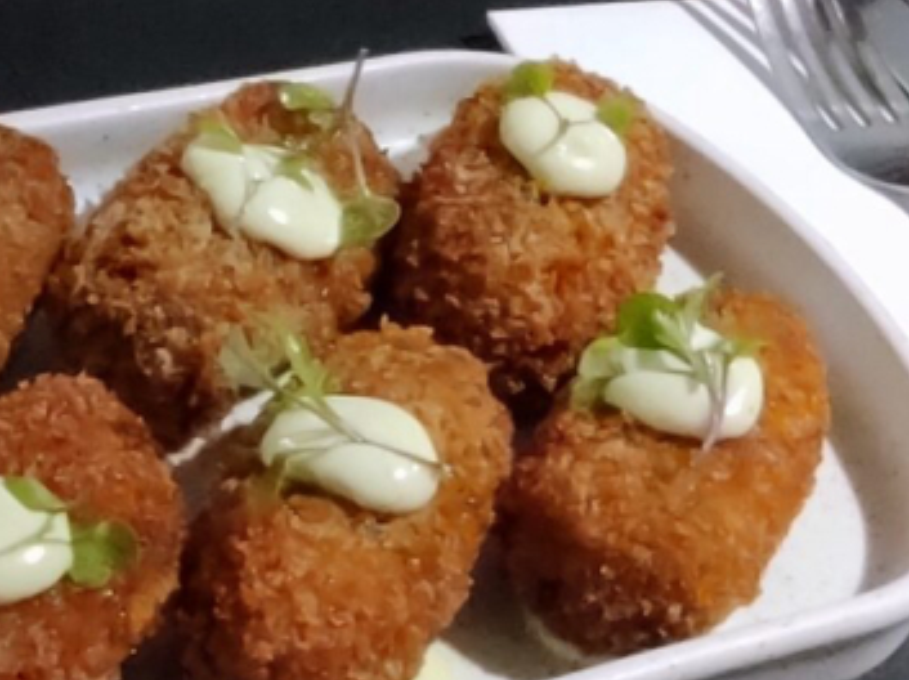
(1) How much distance separates the camera from the white sauce near <359, 459> (cm)?
Solution: 40.5
(2) Which is the more faraway one, the surface at <897, 189> or the microgreen leaf near <668, 338>?
Solution: surface at <897, 189>
(3) Find the distance between the green microgreen sprout near <294, 379> and the camera. [cm]
Solution: 41.6
(4) So how far away from us is the surface at <271, 27> in this picture (cm)?
Solution: 55.6
(5) Could you estimate how far the surface at <567, 511> is from the camera (cm)?
Solution: 42.3
(6) Looking at this photo, what's the depth of the surface at <83, 598> (cm)?
Solution: 38.8
(7) Give an estimate of the distance between the surface at <897, 189> and the microgreen leaf near <668, 338>. [cm]
Solution: 13.5
(8) For the log: distance between the white sauce near <359, 459> and the green microgreen sprout near <294, 379> (cm)?
Solution: 1.9
